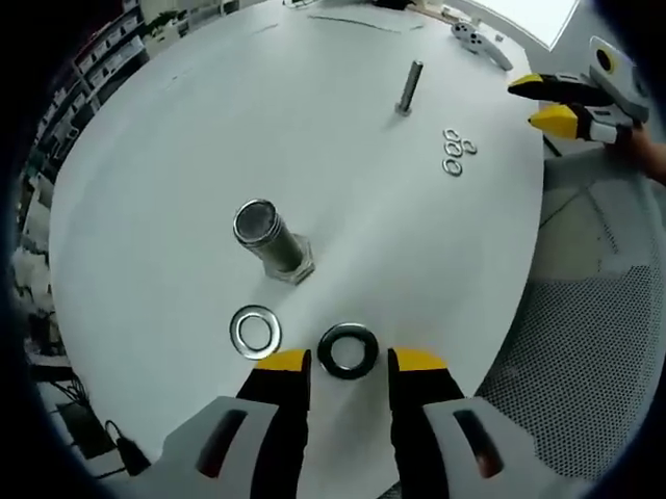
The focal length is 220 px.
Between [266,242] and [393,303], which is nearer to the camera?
[266,242]

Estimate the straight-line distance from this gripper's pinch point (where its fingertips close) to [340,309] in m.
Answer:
0.018

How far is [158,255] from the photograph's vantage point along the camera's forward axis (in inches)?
5.29

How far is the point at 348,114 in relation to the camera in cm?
17.5

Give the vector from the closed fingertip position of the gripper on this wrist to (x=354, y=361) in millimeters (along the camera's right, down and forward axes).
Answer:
(8, 17, 1)

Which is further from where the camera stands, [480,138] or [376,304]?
[480,138]

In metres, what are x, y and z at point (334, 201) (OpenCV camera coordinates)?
(-0.008, -0.036, 0.151)

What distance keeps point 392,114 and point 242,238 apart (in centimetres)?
18.6

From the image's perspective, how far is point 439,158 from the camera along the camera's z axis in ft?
0.550

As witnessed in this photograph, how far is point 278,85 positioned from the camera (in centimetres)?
18.7

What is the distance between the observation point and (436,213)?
153 mm

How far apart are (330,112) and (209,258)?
0.535ft

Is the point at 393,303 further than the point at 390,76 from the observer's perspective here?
No

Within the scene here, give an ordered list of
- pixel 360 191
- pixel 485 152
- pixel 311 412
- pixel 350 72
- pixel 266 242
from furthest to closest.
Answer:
pixel 350 72 → pixel 485 152 → pixel 360 191 → pixel 311 412 → pixel 266 242

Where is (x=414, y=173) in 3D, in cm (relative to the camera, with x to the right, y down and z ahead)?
(5.5, -6.4, 16.1)

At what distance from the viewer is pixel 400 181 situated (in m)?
0.158

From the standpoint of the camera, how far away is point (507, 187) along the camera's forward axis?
167 mm

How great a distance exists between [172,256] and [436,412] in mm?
192

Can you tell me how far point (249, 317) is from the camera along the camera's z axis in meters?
0.129

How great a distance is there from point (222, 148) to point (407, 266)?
0.187 m

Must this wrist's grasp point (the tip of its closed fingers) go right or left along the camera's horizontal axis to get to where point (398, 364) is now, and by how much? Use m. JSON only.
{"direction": "right", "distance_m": 0.025}

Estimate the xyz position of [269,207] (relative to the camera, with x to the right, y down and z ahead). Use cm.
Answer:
(-2.8, -1.7, 7.5)

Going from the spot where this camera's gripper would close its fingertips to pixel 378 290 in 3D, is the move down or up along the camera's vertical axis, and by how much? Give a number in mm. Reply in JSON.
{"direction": "up", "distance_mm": 27}

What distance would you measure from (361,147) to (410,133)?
0.169 ft

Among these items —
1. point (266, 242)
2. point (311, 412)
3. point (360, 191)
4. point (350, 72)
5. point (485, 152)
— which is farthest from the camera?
point (350, 72)

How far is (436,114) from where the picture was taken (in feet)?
0.605

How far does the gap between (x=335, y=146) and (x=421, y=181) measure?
7.5cm
